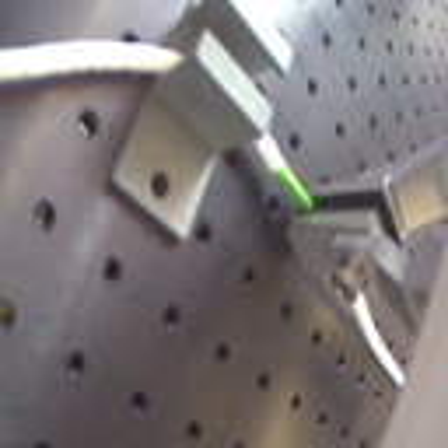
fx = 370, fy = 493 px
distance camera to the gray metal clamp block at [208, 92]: 103 millimeters
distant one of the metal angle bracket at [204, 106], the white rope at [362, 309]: the white rope
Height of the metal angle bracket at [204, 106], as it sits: 29 millimeters
